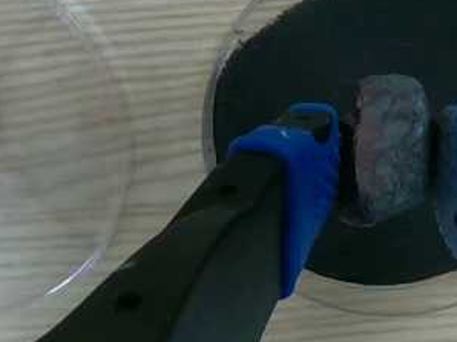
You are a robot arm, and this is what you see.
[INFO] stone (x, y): x=390, y=146
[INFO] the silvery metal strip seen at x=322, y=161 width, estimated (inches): not in view
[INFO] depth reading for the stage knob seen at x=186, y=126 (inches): no stage knob in this image
